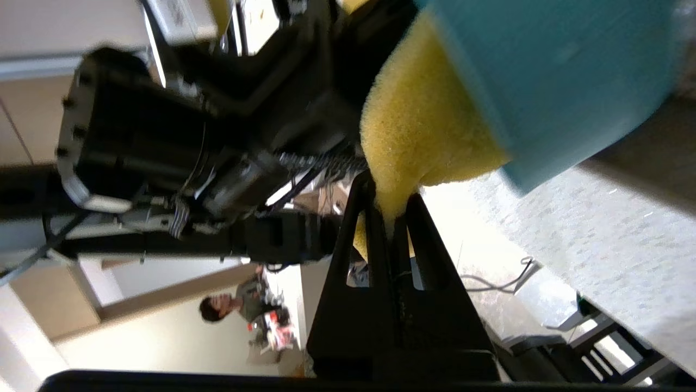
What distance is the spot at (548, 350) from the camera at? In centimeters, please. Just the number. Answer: 57.9
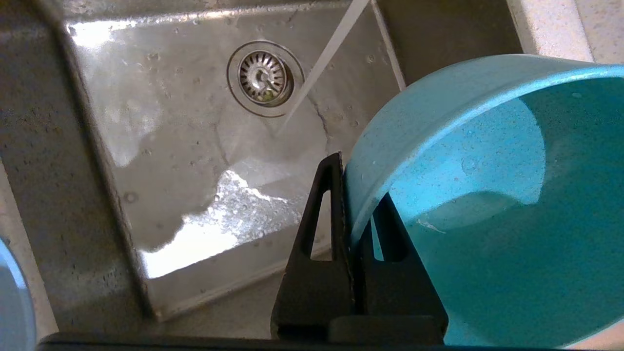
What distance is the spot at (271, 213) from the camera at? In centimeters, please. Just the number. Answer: 44.6
